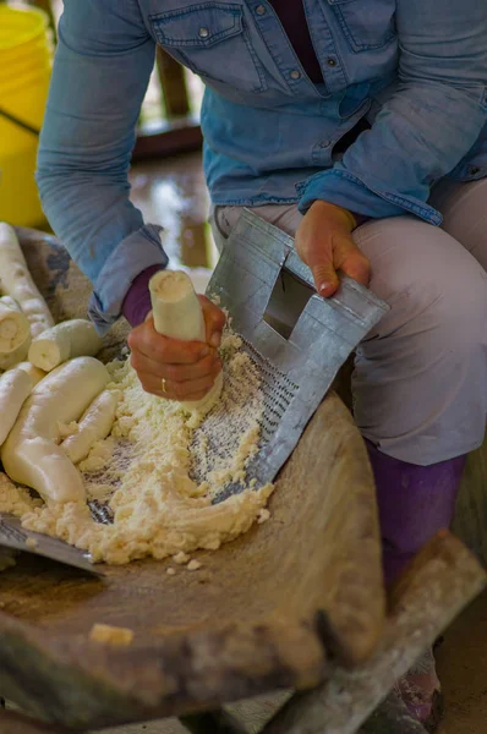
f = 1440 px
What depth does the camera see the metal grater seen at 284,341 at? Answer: 1.50 m.
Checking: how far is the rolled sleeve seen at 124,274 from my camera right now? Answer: 1.62 m.
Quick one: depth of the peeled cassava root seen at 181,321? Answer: 1.45 m.
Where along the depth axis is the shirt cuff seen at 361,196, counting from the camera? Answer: 1.54 m.
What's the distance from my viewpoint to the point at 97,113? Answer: 1.65 m.
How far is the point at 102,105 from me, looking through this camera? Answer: 1.65 m.
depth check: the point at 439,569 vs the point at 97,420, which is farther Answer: The point at 97,420.
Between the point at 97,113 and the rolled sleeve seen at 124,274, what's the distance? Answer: 0.19 m.
